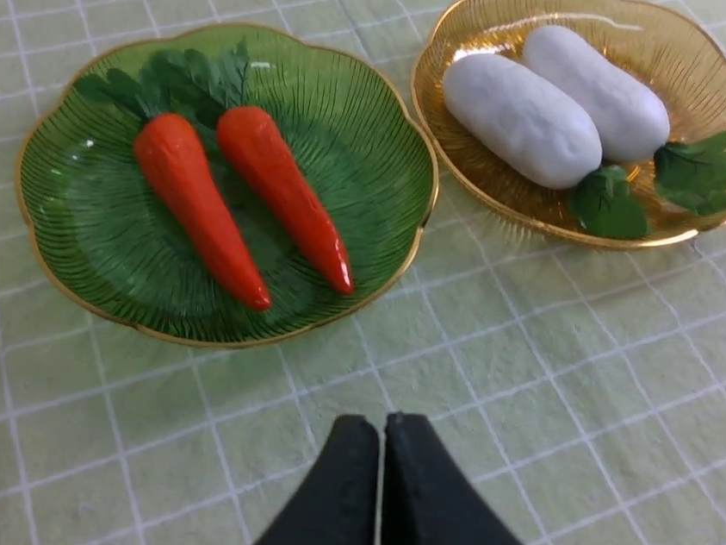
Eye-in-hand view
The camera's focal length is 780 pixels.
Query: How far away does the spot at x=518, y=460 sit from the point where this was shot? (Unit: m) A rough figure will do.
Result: 0.43 m.
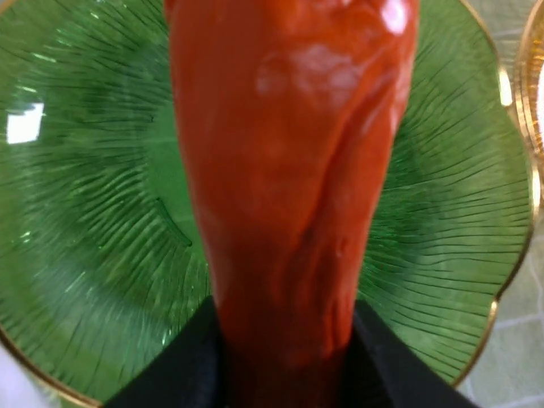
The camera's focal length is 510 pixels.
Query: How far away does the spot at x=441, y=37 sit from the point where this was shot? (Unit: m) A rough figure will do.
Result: 0.26 m.
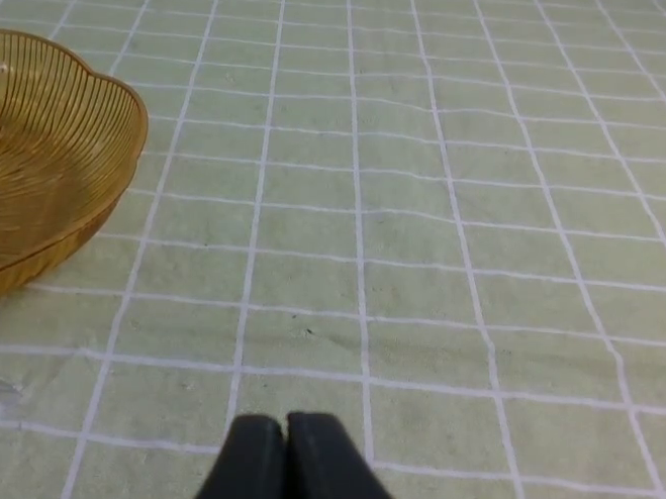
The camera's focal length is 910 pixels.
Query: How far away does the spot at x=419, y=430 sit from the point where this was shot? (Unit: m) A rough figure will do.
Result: 0.32 m.
